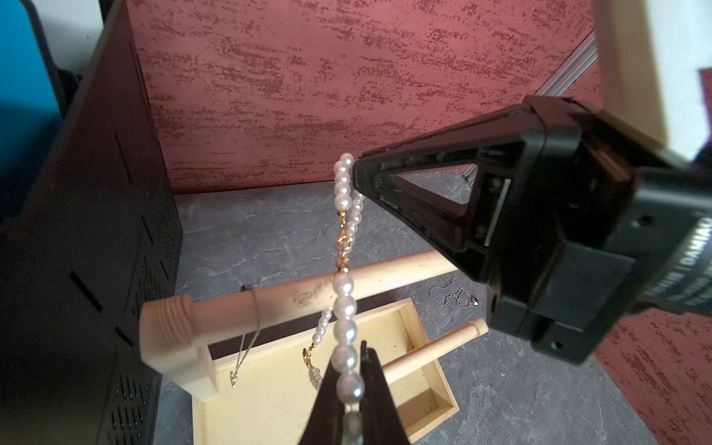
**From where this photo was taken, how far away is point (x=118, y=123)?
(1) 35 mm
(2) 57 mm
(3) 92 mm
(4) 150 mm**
4

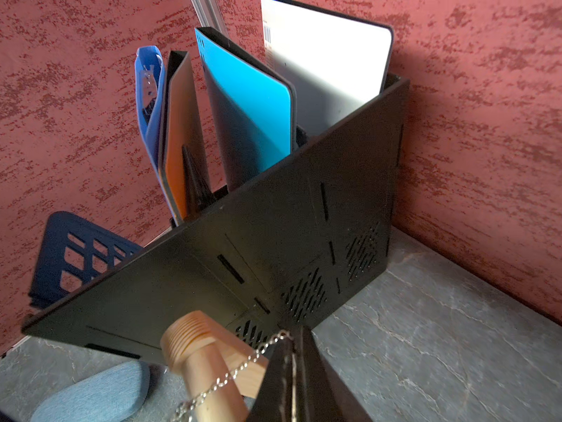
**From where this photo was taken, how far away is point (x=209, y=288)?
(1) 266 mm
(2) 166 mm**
2

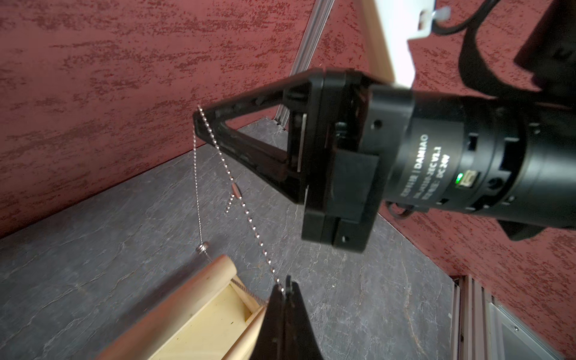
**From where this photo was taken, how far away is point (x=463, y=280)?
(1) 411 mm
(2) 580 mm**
2

